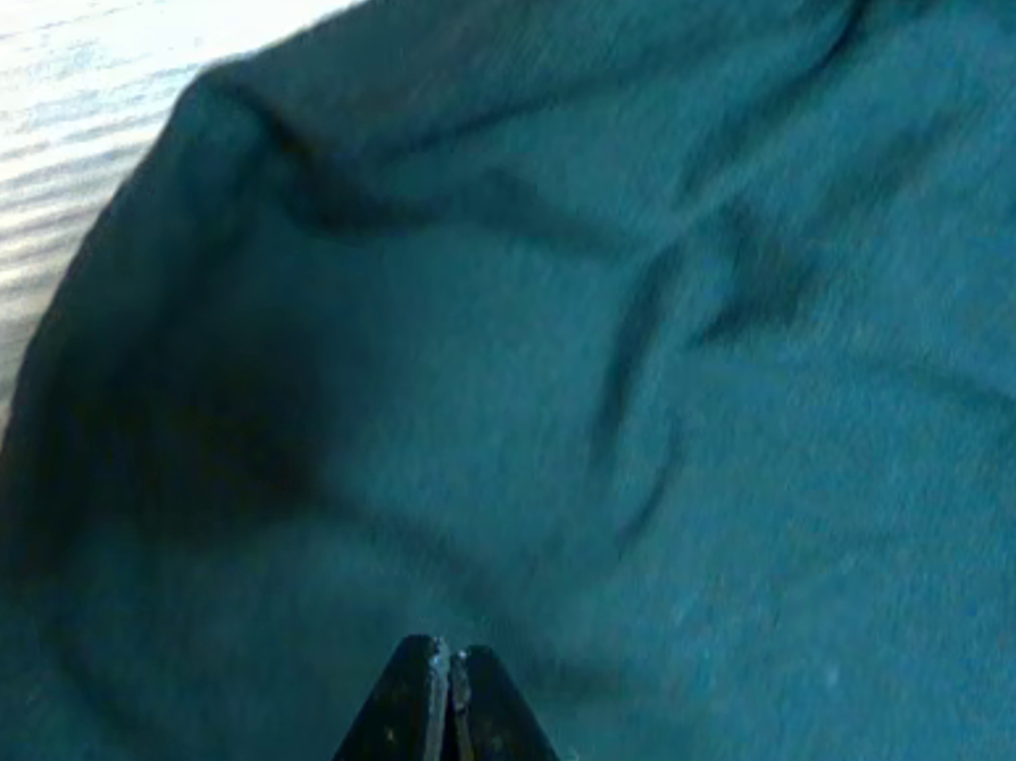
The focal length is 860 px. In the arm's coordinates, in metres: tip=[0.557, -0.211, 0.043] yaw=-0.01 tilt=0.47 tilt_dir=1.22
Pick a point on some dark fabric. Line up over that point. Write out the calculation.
Dark fabric: pixel (669, 322)
Going straight down, the gripper lands at: (400, 576)
Offset right in the image ≈ 0.046 m
Offset up in the image ≈ 0.042 m
Image right, in the arm's axes = (cos(yaw), sin(yaw)) = (cos(-0.01), sin(-0.01)) = (1.000, -0.010)
Image up, in the arm's axes = (-sin(yaw), cos(yaw)) = (0.010, 1.000)
Move = offset right × image right + offset up × image up = 0.046 × (1.000, -0.010) + 0.042 × (0.010, 1.000) = (0.046, 0.042) m
Goal = tip + move = (0.557, -0.211) + (0.046, 0.042) = (0.603, -0.169) m
Distance to move = √(0.046² + 0.042²) = 0.062 m
Lined up before moving (within 0.02 m)? 0.062 ≥ 0.02, so no
